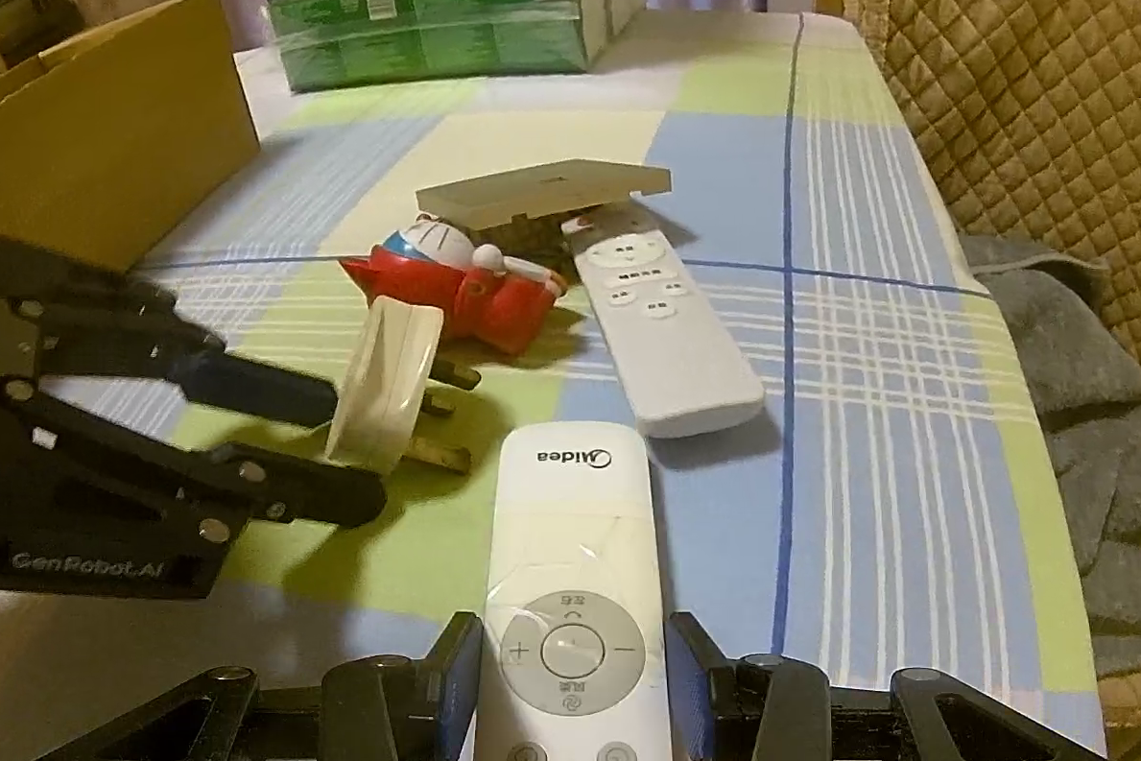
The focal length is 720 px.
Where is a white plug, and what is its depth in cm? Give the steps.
Pixel: (387, 369)
Opposite edges: (393, 470), (434, 308)
Span in pixels = sqrt((434 - 393)^2 + (470 - 308)^2) = 167 px
Actual span ≈ 4.9 cm
Depth = focal length * actual span / span in pixels = 720 * 4.9 / 167 = 21.1 cm
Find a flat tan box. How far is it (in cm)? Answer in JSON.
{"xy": [545, 188], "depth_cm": 28.2}
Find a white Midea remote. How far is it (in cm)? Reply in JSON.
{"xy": [575, 562], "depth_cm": 15.3}
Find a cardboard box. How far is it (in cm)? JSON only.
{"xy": [95, 121], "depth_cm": 29.3}
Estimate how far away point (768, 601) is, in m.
0.179
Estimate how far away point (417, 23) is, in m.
0.453
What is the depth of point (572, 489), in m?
0.170
